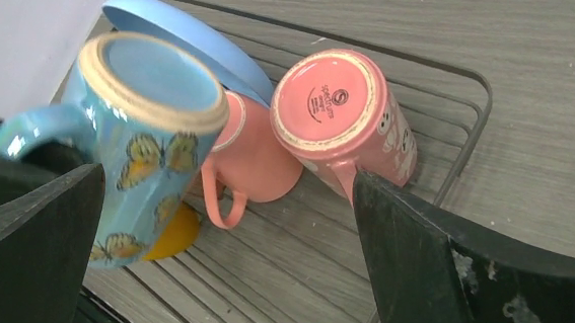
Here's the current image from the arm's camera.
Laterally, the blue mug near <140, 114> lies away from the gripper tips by 3.9 cm to the left.
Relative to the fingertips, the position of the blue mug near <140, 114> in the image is higher.
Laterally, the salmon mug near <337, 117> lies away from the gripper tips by 7.3 cm to the right.
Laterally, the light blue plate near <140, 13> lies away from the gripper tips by 7.4 cm to the left.
